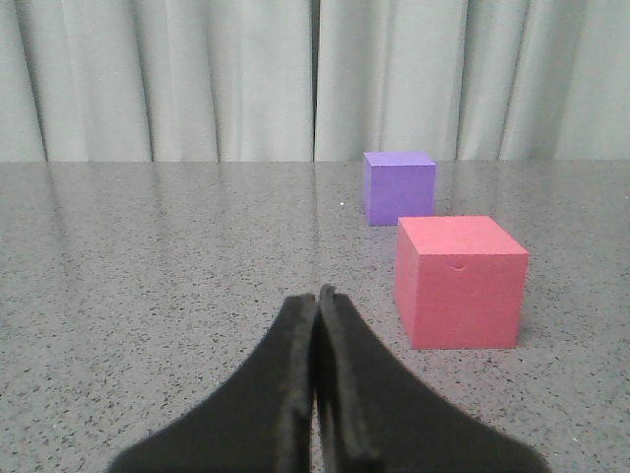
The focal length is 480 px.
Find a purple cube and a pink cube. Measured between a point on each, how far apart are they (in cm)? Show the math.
Purple cube: at (399, 177), depth ≈ 45.3 cm
Pink cube: at (460, 265), depth ≈ 26.3 cm
Gap across the image ≈ 6.2 cm
Depth gap = 45.3 - 26.3 = 19.0 cm
Total distance = √(gap across the image² + depth gap²) = √(6.2² + 19.0²) = 20.0 cm
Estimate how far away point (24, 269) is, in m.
0.383
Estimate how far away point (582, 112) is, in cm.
71.5
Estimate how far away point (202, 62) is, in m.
0.669
